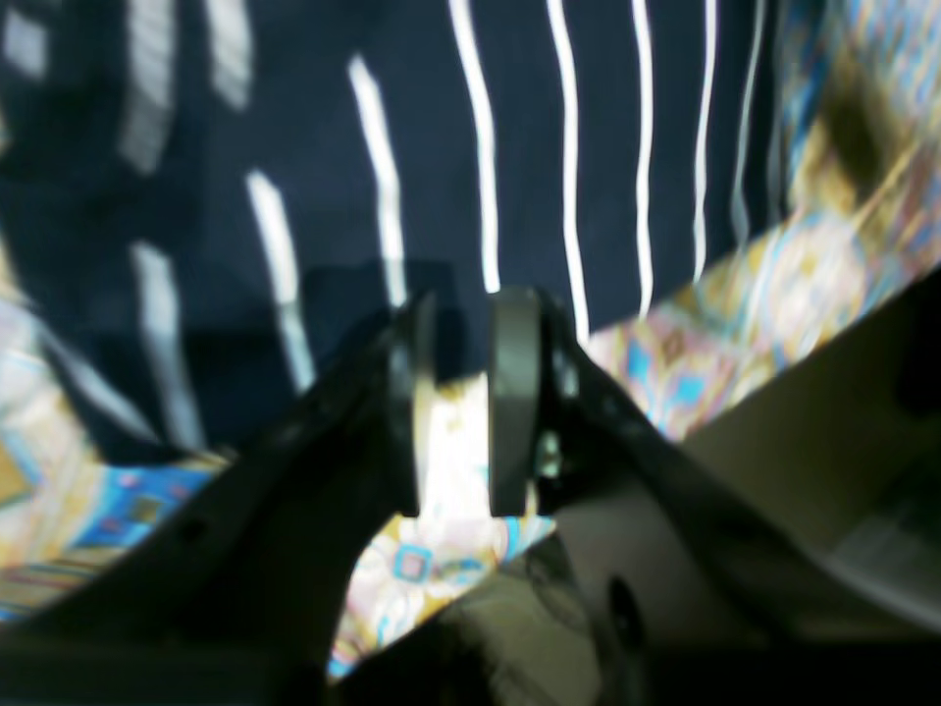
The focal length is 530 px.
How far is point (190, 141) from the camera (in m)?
0.15
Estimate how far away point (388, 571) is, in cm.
18.7
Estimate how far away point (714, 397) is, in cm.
24.3
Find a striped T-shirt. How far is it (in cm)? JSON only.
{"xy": [285, 163], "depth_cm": 16.1}
